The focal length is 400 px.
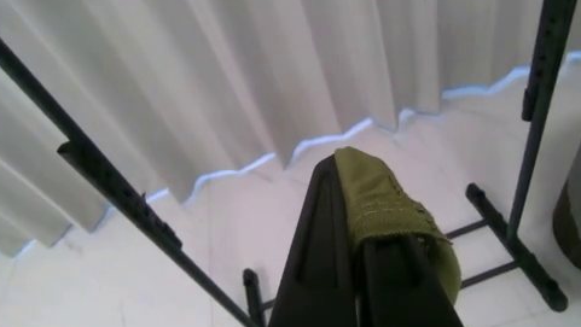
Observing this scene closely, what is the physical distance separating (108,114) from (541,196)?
1312 mm

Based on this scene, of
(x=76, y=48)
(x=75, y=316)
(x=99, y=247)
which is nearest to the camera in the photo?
(x=76, y=48)

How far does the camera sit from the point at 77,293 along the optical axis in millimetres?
1348

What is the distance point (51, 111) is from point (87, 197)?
1.092 metres

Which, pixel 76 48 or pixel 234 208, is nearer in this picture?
pixel 76 48

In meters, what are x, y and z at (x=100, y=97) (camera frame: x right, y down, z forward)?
(-0.556, -0.195, 1.182)

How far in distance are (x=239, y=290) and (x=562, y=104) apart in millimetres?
1243

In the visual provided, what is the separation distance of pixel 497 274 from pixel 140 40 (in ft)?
3.806

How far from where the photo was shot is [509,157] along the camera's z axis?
47.85 inches

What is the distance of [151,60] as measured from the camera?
1.187 meters

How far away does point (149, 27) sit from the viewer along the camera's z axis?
1113 millimetres

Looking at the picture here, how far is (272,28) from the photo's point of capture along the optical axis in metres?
1.187

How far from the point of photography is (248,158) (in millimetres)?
1509

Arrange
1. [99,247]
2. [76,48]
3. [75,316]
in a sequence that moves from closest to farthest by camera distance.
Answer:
[76,48] < [75,316] < [99,247]

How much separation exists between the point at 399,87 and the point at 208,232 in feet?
2.740

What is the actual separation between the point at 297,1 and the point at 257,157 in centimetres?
60.4

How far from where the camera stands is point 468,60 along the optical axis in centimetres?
135.7

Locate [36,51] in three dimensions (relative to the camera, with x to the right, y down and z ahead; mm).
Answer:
(-676, -300, 1082)

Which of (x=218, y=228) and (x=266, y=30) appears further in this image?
(x=218, y=228)

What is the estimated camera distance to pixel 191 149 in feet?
4.796

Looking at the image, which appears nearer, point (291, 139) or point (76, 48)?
point (76, 48)

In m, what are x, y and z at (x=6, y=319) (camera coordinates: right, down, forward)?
(-0.968, 0.534, 1.357)

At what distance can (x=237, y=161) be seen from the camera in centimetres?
150.4
